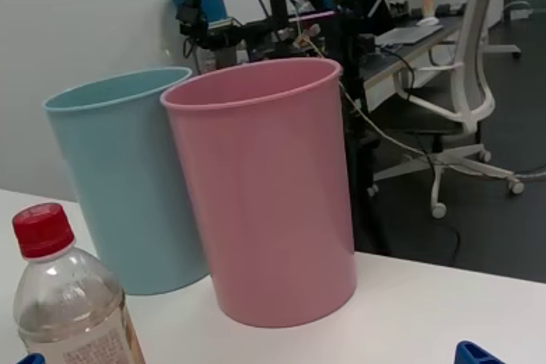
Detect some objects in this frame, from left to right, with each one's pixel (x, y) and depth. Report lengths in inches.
1. light blue trash bin: [115, 139]; 21.1 in
2. pink trash bin: [261, 146]; 17.4 in
3. laptop: [413, 34]; 97.1 in

